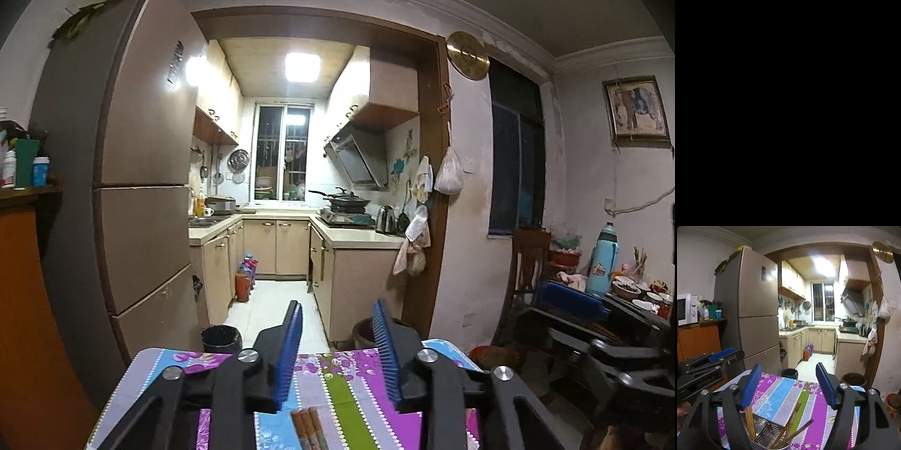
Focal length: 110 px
Prompt: Could you estimate how far the tall brown fridge @ 753,312 is from the camera?
Response: It's 90 centimeters away.

Prompt: farther from camera: the brown pot @ 854,379 or the surface at 817,285?
Response: The surface at 817,285 is deeper.

Prompt: If I'm looking through this camera, how far away is the striped floral tablecloth @ 781,391?
Response: It's 49 centimeters away.

Prompt: Is the surface at 709,310 more distant from the camera than 40 centimeters? Answer yes or no.
Response: yes

Prompt: does the surface at 862,291 exceed 400 centimeters in distance from the camera
Answer yes or no.
Response: no

Prompt: Kindly provide the distance between the brown pot @ 854,379 and the surface at 817,285.
Response: Roughly 299 centimeters in a straight line.

Prompt: What is the depth value of the surface at 815,381?
Response: Approximately 171 centimeters.

Prompt: Estimate the depth separation of the surface at 803,357 relative to the surface at 845,354.
Response: By about 126 centimeters.

